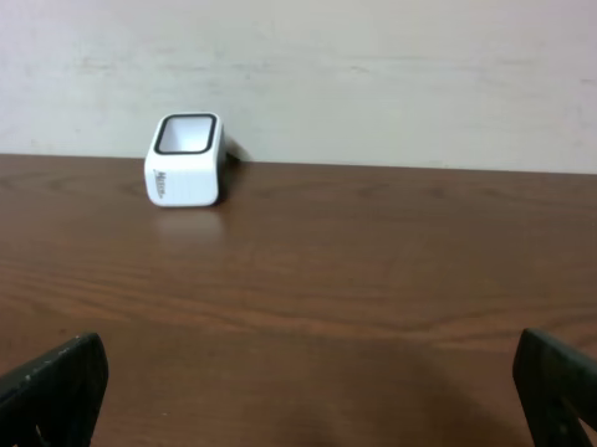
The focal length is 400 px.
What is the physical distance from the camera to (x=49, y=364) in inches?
3.06

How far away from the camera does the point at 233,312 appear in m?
0.350

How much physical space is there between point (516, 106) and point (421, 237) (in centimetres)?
25.1

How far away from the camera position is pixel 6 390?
0.227 feet

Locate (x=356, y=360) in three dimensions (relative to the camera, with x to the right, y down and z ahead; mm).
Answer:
(44, 103, 302)

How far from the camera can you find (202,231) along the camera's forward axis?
46.2 centimetres

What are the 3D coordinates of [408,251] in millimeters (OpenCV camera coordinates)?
(115, 29, 418)

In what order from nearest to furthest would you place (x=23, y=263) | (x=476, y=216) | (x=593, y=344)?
(x=593, y=344)
(x=23, y=263)
(x=476, y=216)

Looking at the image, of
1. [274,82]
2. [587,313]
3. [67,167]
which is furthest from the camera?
[67,167]

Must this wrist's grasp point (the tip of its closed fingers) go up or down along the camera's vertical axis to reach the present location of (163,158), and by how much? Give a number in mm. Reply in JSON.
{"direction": "up", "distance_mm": 112}

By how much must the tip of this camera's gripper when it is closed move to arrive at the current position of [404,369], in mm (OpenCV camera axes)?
(76, 73, 199)

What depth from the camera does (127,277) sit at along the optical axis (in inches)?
15.56

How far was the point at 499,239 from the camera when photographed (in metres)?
0.431

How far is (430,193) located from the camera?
20.62 inches

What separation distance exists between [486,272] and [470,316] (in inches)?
2.64

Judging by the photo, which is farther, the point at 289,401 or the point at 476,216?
the point at 476,216

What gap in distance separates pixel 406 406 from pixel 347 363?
0.051 m

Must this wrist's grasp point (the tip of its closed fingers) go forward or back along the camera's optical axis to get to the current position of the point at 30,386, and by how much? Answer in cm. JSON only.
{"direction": "back", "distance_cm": 2.3}

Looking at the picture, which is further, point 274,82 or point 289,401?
point 274,82

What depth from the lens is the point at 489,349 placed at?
12.04 inches

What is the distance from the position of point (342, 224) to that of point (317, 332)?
0.168 m

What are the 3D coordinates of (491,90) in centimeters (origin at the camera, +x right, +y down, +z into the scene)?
(25.5, -17.6, 52.3)

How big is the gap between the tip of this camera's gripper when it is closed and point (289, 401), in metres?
0.200

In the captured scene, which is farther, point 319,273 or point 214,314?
point 319,273

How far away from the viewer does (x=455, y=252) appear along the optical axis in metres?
0.413

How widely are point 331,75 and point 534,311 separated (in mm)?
378

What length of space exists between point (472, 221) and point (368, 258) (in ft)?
0.481
